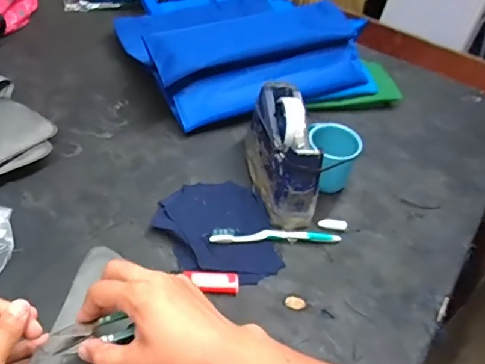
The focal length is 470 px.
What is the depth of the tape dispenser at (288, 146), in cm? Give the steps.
Edge pixels: (264, 83), (304, 227)
True span parallel to the image plane ≈ 21.8 cm
Apparent span = √((304 - 264)² + (227 - 83)²) = 149 px
Depth = focal length · true span / apparent span = 470 · 21.8 / 149 = 68.8 cm
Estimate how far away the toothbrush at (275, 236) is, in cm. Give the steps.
Edge pixels: (209, 236), (339, 236)
True span parallel to the image plane ≈ 17.1 cm
Apparent span = 339 - 209 = 130 px
Depth = focal length · true span / apparent span = 470 · 17.1 / 130 = 61.8 cm
